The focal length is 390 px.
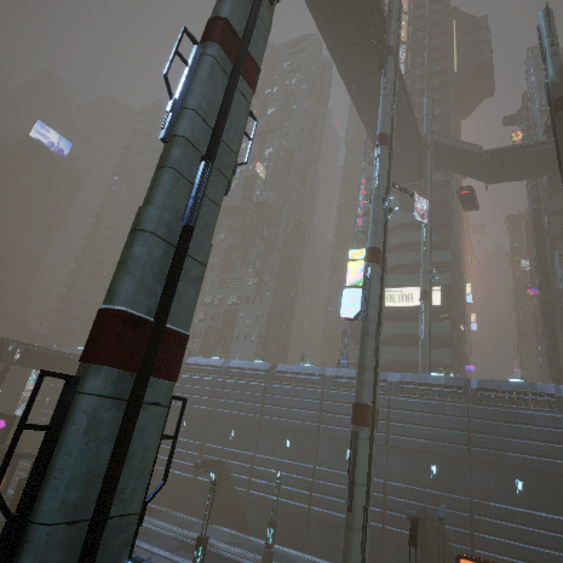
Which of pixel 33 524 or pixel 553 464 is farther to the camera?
pixel 553 464

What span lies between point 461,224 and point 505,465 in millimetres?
41937

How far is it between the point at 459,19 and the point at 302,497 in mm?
77012

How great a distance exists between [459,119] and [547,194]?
3129 cm

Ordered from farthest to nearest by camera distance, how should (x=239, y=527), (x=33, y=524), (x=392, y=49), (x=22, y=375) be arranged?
(x=22, y=375)
(x=239, y=527)
(x=392, y=49)
(x=33, y=524)

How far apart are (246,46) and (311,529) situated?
3355cm

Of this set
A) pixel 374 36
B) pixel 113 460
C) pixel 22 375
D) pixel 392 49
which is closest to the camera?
pixel 113 460

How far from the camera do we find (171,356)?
907 centimetres

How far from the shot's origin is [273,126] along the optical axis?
240ft

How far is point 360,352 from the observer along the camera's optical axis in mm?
21385

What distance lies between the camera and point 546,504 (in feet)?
82.4

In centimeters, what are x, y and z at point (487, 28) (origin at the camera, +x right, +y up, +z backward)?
(3489, 4304, -6036)

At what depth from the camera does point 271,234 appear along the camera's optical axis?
64.7 metres

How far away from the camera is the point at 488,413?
28.2m

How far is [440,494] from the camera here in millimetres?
28076

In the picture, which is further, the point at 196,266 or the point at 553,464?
the point at 553,464

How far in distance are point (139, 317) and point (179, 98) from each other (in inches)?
223

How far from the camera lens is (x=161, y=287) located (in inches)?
350

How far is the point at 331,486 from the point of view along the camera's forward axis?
3204 cm

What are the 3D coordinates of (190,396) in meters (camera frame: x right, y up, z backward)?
(-9.38, -11.77, -42.30)

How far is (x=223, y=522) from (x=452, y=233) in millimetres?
41747

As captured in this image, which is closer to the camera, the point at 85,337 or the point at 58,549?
the point at 58,549

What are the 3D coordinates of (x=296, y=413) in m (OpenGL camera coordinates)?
(1.38, -11.60, -35.71)
